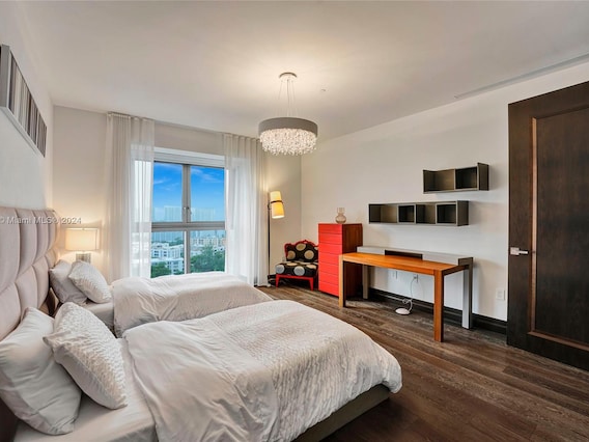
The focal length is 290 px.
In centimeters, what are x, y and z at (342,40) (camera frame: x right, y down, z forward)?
(37, -140, 225)

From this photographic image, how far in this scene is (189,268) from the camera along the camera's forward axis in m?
4.88

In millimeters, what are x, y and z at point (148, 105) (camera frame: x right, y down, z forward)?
(-1805, -1425, 3437)

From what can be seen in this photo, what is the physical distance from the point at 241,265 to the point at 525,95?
4251mm

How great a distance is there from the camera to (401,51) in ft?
7.94

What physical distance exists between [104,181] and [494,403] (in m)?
4.57

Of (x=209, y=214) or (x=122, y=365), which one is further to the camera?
(x=209, y=214)

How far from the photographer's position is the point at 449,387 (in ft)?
7.18

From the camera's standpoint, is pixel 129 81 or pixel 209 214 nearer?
pixel 129 81

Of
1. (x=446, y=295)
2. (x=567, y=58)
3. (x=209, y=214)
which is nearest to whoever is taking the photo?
(x=567, y=58)

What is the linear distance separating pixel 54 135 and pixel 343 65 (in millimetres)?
3530

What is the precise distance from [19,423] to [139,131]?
3655 mm

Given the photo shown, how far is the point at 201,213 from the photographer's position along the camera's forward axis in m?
5.05

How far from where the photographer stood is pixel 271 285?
5.09m

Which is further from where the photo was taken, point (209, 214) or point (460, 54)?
point (209, 214)

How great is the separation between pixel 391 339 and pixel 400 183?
2149 mm

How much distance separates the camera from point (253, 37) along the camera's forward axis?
2.18m

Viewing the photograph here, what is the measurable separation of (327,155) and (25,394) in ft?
15.9

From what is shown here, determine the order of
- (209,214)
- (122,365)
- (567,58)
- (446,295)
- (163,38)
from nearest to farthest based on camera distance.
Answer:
(122,365) → (163,38) → (567,58) → (446,295) → (209,214)

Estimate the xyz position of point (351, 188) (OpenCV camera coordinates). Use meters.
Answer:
(0.92, -0.54, 4.79)

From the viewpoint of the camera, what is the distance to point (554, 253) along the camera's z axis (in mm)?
2611

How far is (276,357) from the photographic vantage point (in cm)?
153

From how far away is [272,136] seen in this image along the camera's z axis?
270 cm
